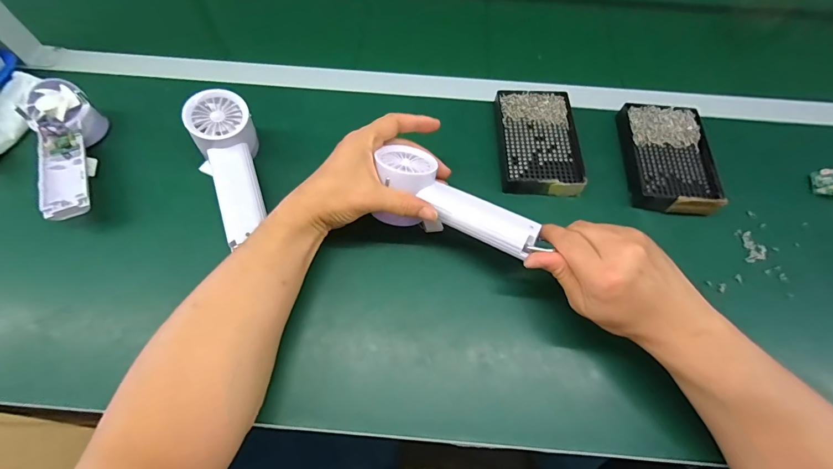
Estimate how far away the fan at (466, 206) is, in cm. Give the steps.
Edges: (375, 152), (552, 250)
Real size ≈ 19.2 cm
Apparent size = √((552 − 375)² + (250 − 152)²) = 202 px
Focal length ≈ 380 px
Distance = focal length × real size / apparent size = 380 × 19.2 / 202 = 36.1 cm
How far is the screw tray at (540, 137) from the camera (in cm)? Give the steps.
Edges: (540, 91), (541, 195)
Real size ≈ 12.4 cm
Apparent size = √((541 − 540)² + (195 − 91)²) = 104 px
Distance = focal length × real size / apparent size = 380 × 12.4 / 104 = 45.3 cm
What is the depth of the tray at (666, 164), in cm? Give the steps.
Edges: (626, 103), (724, 205)
Real size ≈ 16.6 cm
Apparent size = √((724 − 626)² + (205 − 103)²) = 141 px
Distance = focal length × real size / apparent size = 380 × 16.6 / 141 = 44.7 cm
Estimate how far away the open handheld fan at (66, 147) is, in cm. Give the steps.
Edges: (53, 77), (85, 214)
Real size ≈ 15.5 cm
Apparent size = √((85 − 53)² + (214 − 77)²) = 141 px
Distance = focal length × real size / apparent size = 380 × 15.5 / 141 = 41.8 cm
